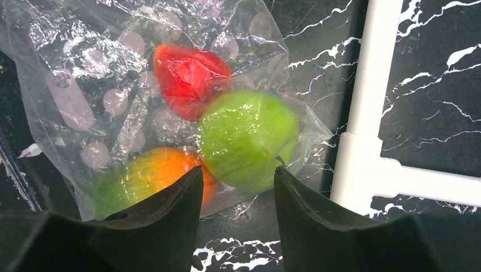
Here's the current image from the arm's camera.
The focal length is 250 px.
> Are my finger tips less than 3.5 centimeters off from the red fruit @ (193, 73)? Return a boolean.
False
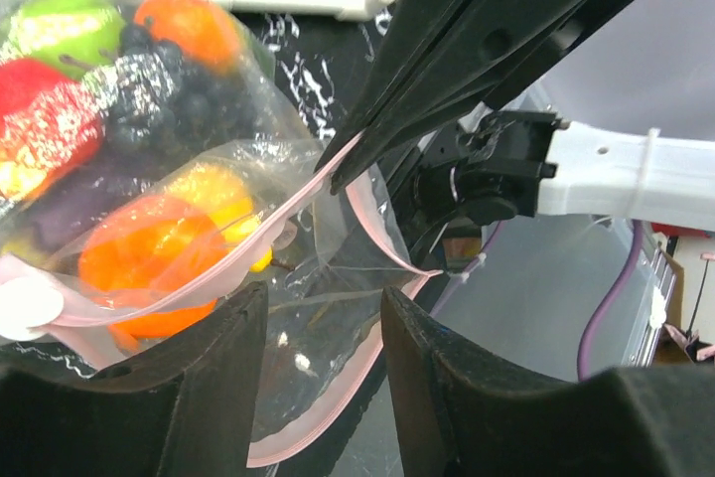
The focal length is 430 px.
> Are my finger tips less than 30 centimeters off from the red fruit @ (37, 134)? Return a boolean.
True
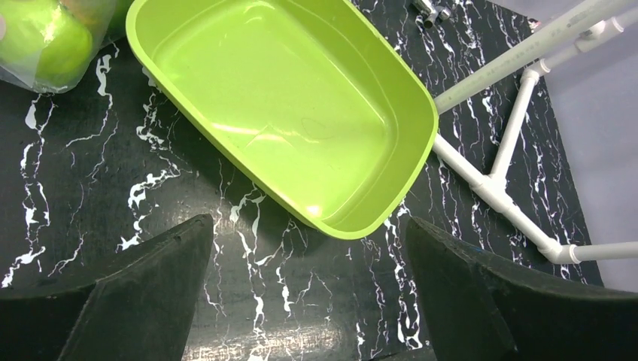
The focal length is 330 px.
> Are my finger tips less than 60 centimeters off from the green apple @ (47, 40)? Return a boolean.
True
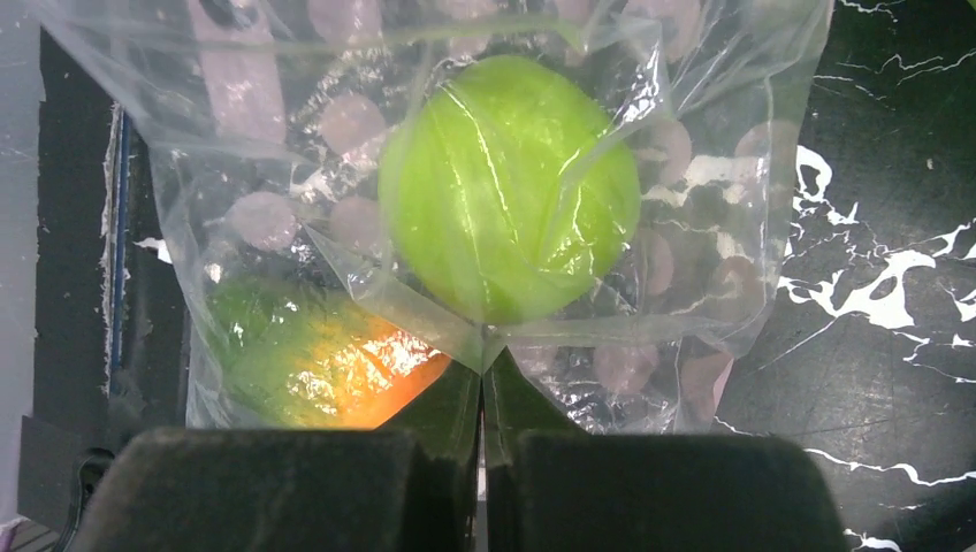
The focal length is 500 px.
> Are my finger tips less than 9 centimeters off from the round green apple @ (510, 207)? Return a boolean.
True
